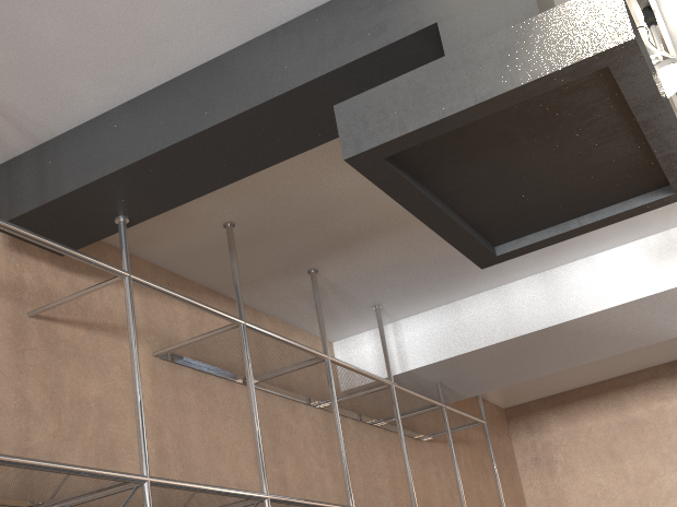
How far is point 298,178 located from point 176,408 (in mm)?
899

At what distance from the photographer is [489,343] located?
4.18 meters

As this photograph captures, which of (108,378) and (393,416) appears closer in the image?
(108,378)

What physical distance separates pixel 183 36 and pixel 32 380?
107 centimetres

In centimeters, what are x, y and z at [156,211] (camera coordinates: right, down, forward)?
(-51, -12, 273)

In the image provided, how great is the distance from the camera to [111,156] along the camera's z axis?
253 cm

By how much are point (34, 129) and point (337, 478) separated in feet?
7.13

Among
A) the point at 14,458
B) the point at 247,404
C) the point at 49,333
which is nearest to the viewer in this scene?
the point at 14,458

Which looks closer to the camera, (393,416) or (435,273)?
(435,273)

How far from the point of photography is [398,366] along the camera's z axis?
436 cm

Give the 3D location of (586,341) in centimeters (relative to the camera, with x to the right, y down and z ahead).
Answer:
(112, 40, 436)

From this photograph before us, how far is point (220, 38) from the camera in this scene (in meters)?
2.38

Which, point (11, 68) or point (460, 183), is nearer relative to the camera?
point (460, 183)

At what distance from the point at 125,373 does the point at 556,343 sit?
2054 millimetres

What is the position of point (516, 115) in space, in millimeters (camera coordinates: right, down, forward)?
(341, -263, 1867)

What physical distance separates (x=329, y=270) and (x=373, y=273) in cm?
20

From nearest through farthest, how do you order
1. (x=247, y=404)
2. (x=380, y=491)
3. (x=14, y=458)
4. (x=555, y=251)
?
1. (x=14, y=458)
2. (x=247, y=404)
3. (x=555, y=251)
4. (x=380, y=491)

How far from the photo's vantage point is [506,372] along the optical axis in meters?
4.61

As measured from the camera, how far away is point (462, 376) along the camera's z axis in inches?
179

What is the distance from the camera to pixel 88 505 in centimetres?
275

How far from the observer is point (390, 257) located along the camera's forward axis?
3.76 m

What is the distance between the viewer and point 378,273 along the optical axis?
389 centimetres

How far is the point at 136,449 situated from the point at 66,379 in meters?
0.34
